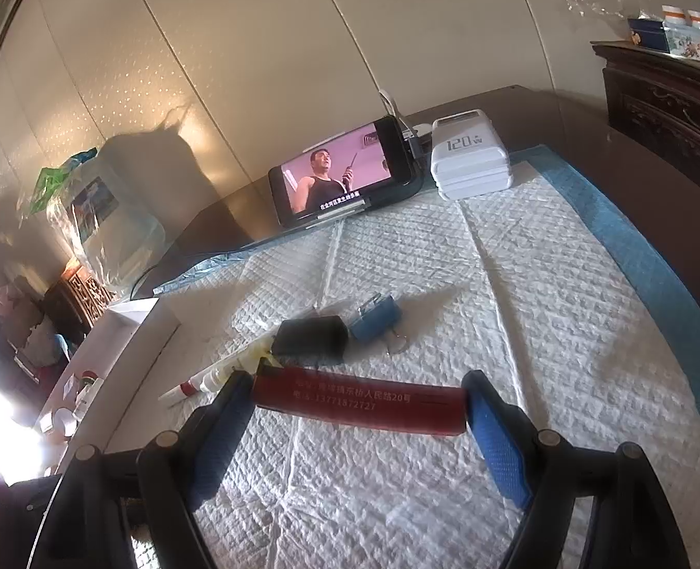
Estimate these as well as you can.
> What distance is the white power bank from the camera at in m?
~0.234 m
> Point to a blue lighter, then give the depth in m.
blue lighter not visible
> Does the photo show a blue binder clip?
yes
